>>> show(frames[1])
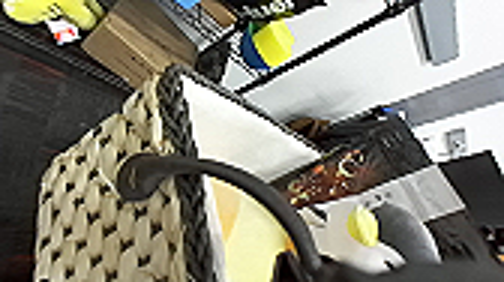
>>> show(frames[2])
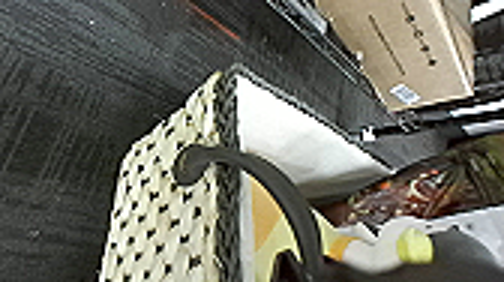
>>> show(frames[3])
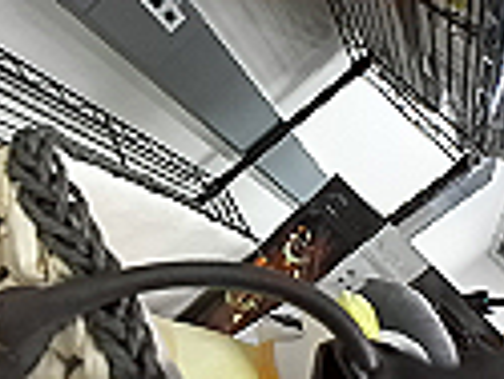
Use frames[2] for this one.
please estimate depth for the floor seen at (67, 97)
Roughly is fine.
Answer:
The z-distance from the camera to the floor seen at (67, 97) is 15 inches.
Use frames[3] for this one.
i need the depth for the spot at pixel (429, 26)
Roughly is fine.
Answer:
From where the picture was taken, the spot at pixel (429, 26) is about 17 inches away.
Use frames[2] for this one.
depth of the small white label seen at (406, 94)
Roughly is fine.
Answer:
Seen from the camera, the small white label seen at (406, 94) lies at a depth of 21 inches.
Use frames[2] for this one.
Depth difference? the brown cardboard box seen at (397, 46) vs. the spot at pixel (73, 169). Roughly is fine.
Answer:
How much farther the brown cardboard box seen at (397, 46) is than the spot at pixel (73, 169) from the camera: 3 inches.
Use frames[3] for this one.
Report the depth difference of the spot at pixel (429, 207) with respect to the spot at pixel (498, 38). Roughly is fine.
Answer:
Along the viewing axis, the spot at pixel (429, 207) lies beyond the spot at pixel (498, 38) by 10 inches.
